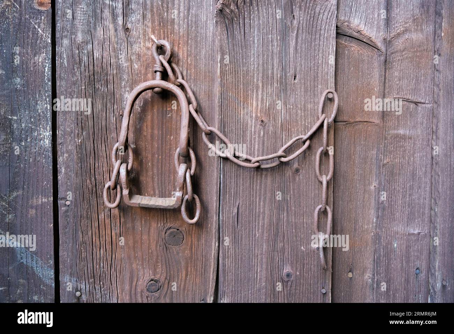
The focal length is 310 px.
1. camera to the u-shaped iron loop at (181, 102) distance pls
In mm, please. Roughly is fine. Digits only.
452
2. If you measured straight from the u-shaped iron loop at (181, 102) to the spot at (12, 40) with a ruler, what would you get (mm)? Roughly is fine. Digits only.
285
3. depth from camera for the spot at (408, 73)
In mm, please. Roughly is fine. Digits only.
486
4. What's the as-the-crow-flies distance from the spot at (235, 173) to the spot at (408, 73) (mm)? Roughly is fine. Digits only.
311
5. How much distance separates the camera from the spot at (12, 40) (mm)? Roughly is fine. Digits only.
482
6. Are the camera and the spot at (231, 67) more than 310 mm apart?
yep
7. Compute the depth of the spot at (235, 173) in camera coordinates. In mm, please. Roughly is fine. Digits only.
489
